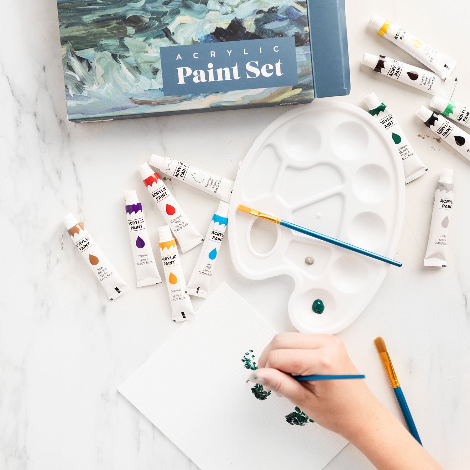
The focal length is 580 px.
### How long does the viridian green paint tube at column 397, row 138 measure from end to end, in inches?
3.8

### will need to grip the white plastic paint palette at column 322, row 199, how wide is it
Answer in inches.
6.8

### how long is the flat paintbrush at column 318, row 235
Answer in inches.
6.6

### What's the 3D distance the viridian green paint tube at column 397, row 138 to the flat paintbrush at column 318, row 235, in inches?
5.0

